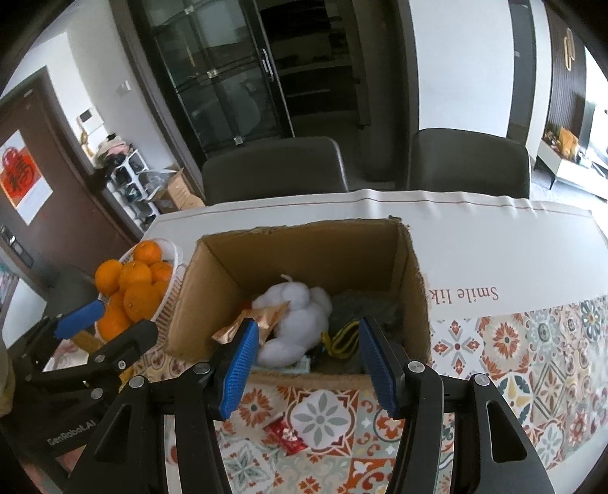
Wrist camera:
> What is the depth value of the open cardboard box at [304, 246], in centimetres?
Looks like 25.9 cm.
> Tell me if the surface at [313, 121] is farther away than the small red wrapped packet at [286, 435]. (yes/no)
Yes.
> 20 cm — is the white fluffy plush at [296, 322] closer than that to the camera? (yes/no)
No.
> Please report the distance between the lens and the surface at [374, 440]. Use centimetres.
The depth is 21.6 cm.
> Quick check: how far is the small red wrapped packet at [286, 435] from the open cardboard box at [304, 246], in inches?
Roughly 9.1 in in a straight line.
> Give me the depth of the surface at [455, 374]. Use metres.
It's 0.239 m away.
